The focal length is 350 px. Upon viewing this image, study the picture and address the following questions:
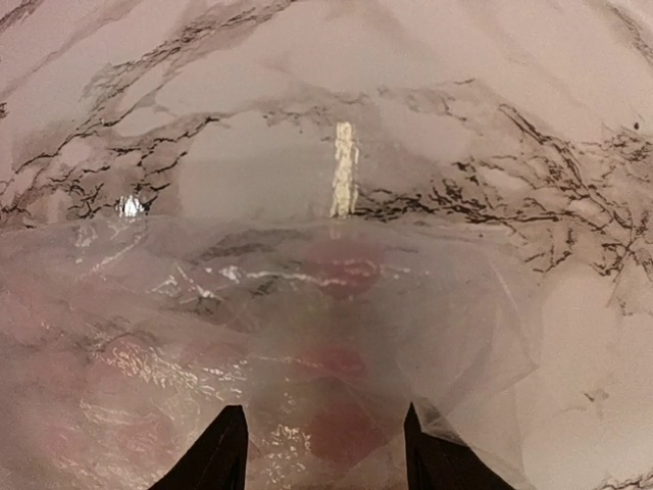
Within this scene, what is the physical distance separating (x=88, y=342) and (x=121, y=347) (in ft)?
0.065

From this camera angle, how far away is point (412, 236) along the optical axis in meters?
0.110

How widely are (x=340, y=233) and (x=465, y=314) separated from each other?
0.161ft

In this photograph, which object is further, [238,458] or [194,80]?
[194,80]

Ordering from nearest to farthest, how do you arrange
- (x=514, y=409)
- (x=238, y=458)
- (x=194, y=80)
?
1. (x=238, y=458)
2. (x=514, y=409)
3. (x=194, y=80)

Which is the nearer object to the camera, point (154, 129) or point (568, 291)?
point (568, 291)

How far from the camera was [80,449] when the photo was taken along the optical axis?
0.121 meters

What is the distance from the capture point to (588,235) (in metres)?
0.102

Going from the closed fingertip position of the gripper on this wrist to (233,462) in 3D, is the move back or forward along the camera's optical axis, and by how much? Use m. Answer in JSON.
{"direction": "back", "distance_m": 0.017}

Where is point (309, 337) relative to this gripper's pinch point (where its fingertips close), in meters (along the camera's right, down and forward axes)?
(-0.005, -0.020, 0.018)

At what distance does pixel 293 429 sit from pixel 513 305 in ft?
0.283

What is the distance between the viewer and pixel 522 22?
109mm

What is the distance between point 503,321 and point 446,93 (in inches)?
3.18

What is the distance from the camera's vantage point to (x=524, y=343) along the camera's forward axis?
0.103m

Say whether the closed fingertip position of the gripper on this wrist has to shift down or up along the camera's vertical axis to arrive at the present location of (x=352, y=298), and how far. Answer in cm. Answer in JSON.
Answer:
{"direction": "up", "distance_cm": 3.3}

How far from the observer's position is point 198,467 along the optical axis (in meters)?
0.061

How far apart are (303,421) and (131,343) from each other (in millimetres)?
72

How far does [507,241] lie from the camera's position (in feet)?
0.348

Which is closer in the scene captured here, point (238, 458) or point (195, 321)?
point (238, 458)

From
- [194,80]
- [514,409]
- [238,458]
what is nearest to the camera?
[238,458]

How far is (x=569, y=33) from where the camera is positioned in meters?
0.106

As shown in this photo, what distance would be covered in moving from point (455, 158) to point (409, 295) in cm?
4.8

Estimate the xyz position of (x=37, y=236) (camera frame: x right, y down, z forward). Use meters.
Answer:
(-0.133, -0.003, 0.130)

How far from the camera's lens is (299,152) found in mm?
116

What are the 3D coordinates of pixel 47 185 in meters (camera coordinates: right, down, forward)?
(-0.128, -0.027, 0.130)

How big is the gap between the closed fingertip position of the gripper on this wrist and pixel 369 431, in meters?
0.024

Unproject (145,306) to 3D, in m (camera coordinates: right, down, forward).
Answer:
(-0.065, 0.024, 0.119)
